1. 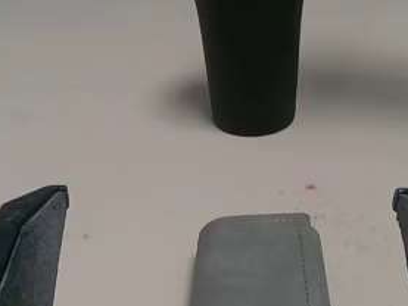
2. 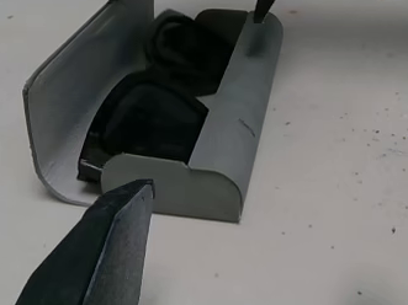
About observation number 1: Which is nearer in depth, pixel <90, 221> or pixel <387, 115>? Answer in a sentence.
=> The nearer one is pixel <90, 221>.
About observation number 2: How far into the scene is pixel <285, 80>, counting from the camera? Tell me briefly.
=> Estimated at 0.273 m.
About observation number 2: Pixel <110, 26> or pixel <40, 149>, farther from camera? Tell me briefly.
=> Pixel <110, 26>, by depth.
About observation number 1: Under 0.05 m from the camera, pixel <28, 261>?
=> no
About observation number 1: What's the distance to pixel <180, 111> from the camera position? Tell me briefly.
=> About 0.449 m from the camera.
